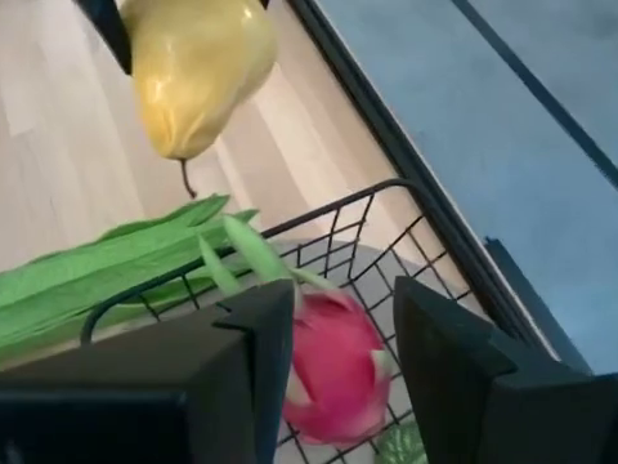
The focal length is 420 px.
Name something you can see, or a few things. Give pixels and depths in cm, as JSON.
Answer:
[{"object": "mango", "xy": [200, 65], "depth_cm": 19.0}, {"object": "green leaves", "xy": [251, 251], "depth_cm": 22.5}, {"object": "red radish", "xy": [334, 367], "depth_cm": 24.6}]

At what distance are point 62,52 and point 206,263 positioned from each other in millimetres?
379

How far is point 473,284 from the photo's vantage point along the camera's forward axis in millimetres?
379

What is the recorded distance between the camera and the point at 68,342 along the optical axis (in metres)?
0.327

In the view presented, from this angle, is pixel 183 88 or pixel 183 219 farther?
pixel 183 219

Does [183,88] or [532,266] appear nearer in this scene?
[183,88]

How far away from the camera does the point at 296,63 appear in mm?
476

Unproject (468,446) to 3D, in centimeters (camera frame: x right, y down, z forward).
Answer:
(2.6, 3.5, 6.8)

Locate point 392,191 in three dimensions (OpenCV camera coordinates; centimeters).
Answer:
(8.3, -4.1, 41.8)

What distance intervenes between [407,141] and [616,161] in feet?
4.973

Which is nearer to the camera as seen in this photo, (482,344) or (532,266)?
(482,344)

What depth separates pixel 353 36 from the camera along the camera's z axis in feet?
5.521

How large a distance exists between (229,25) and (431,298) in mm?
164

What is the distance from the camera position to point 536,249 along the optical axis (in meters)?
1.330

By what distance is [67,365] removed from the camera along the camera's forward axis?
46 millimetres

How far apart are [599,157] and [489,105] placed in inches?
17.17

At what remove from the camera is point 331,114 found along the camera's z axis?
0.451m

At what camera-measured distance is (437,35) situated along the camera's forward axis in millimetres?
1738
